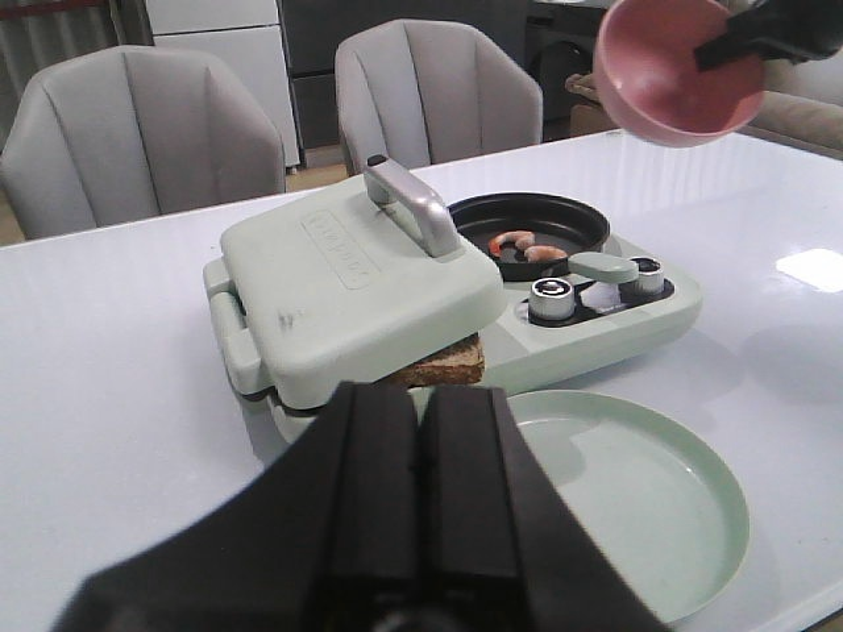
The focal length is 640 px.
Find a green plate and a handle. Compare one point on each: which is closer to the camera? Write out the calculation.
Green plate: at (651, 493), depth ≈ 40.3 cm
Handle: at (390, 183), depth ≈ 48.1 cm
Depths: 40.3 < 48.1
Closer to the camera: green plate
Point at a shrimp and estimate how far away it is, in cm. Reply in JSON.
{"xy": [522, 237], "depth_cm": 60.2}
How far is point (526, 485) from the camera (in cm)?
8.6
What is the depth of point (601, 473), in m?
0.420
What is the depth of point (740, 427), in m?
0.460
